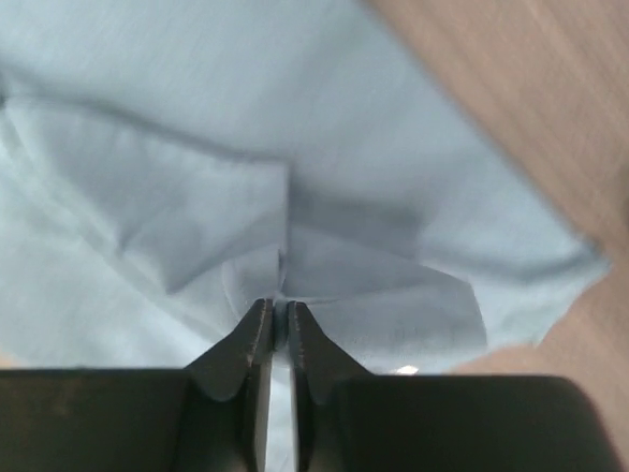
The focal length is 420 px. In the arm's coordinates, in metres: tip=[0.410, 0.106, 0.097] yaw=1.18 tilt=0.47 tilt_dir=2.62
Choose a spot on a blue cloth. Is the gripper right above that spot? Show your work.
Blue cloth: at (190, 173)
Going straight down, the gripper lands at: (276, 279)
Gap right in the image: about -0.039 m
Gap up in the image: about 0.032 m
Image right, in the arm's axes = (cos(yaw), sin(yaw)) = (cos(1.18), sin(1.18)) = (0.381, 0.925)
Image up, in the arm's axes = (-sin(yaw), cos(yaw)) = (-0.925, 0.381)
Move = gap right * image right + gap up * image up = -0.039 * (0.381, 0.925) + 0.032 * (-0.925, 0.381) = (-0.044, -0.024) m
New position = tip + move = (0.410, 0.106) + (-0.044, -0.024) = (0.366, 0.082) m
Distance to move = sqrt((-0.044)^2 + (-0.024)^2) = 0.050 m
Lined up (within 0.02 m)? 0.050 >= 0.02, so no
